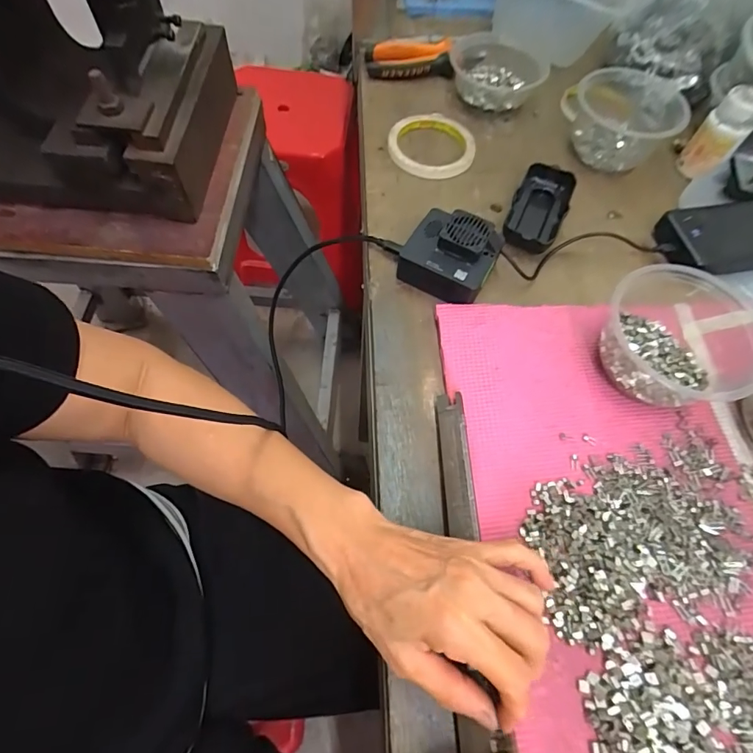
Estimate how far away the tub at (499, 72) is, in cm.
54.7
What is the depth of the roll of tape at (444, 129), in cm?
51.2
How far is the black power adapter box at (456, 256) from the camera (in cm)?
41.1
